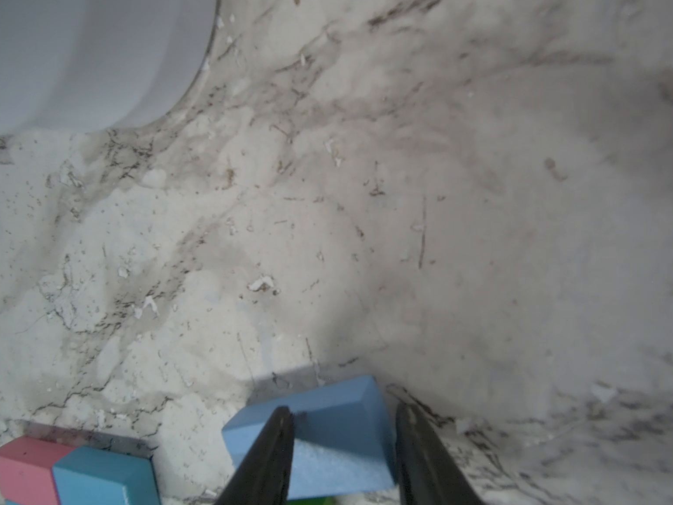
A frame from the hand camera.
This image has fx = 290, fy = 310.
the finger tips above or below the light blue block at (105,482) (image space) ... Above
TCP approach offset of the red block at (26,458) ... 3.7 centimetres
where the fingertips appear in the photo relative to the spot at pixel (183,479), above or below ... Above
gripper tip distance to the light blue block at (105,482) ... 13.1 centimetres
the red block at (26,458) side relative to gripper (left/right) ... Left
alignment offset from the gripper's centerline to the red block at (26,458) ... 17.8 centimetres left, 8.1 centimetres down
